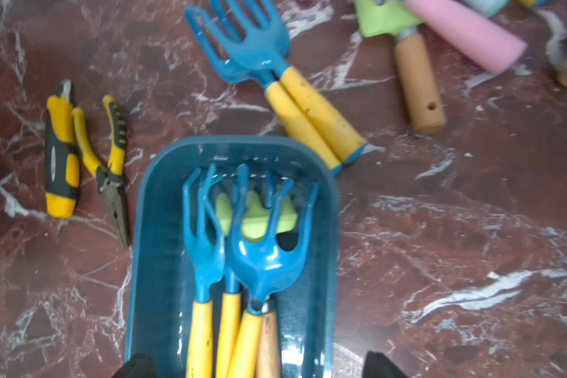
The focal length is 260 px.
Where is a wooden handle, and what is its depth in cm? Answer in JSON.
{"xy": [412, 57], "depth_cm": 22.6}
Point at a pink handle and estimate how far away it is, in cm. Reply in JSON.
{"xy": [476, 36], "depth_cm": 21.8}
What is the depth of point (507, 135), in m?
0.228
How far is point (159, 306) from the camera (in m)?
0.250
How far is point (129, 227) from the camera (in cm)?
29.6
